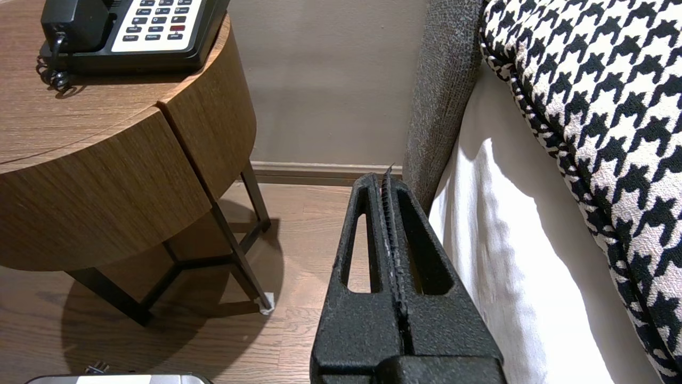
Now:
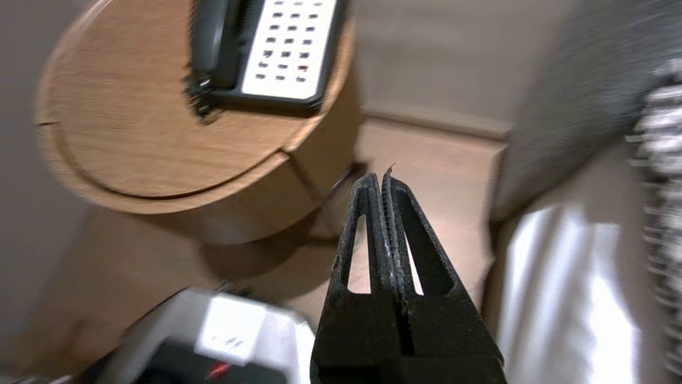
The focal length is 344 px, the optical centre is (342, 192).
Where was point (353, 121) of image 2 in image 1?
[241, 111]
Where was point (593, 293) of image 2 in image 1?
[489, 188]
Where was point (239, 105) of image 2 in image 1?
[106, 76]
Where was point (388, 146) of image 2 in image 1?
[294, 201]
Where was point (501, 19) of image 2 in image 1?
[366, 49]
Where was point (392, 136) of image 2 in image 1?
[297, 192]
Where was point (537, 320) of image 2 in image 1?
[456, 262]
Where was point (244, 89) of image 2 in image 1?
[111, 51]
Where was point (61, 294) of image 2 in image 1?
out of view
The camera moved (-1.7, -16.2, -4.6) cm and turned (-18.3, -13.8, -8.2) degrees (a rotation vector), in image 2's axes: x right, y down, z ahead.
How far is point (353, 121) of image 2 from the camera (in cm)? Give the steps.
In image 1: (241, 111)
Lens distortion: small
Without the rotation = (241, 111) rotated by (18.3, 13.8, 8.2) degrees = (341, -23)
Parallax in y = -23 − 121 = -144 px
Pixels from centre = -23 − 192 = -215 px
Depth = (focal length × move down − pixels from centre × move ahead) / parallax = (344 × (-16.2) − (-215) × (-4.6)) / (-144) = (-5572.8 − 989) / (-144) = -6561.8 / (-144) = 45.6 cm
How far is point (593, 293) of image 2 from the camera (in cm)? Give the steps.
In image 1: (489, 188)
Lens distortion: small
Without the rotation = (489, 188) rotated by (18.3, 13.8, 8.2) degrees = (620, 97)
Parallax in y = 97 − 293 = -196 px
Pixels from centre = 97 − 192 = -95 px
Depth = (focal length × move down − pixels from centre × move ahead) / parallax = (344 × (-16.2) − (-95) × (-4.6)) / (-196) = (-5572.8 − 437) / (-196) = -6009.8 / (-196) = 30.7 cm
